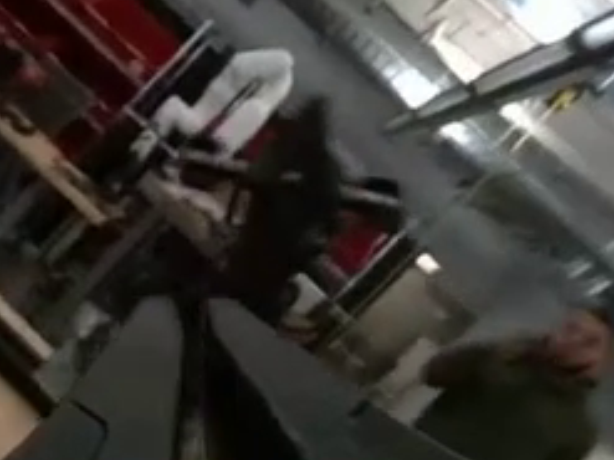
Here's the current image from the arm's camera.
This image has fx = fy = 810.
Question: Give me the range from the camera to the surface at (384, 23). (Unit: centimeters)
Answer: 436.3 centimeters

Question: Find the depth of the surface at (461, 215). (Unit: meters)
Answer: 4.843 meters

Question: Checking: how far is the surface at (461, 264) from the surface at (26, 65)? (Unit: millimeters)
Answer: 2943 millimeters

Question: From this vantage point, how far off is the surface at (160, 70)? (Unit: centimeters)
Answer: 361.5 centimeters

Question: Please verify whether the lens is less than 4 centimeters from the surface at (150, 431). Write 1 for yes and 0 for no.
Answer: 0

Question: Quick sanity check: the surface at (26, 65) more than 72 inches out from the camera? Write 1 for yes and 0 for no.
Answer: 1

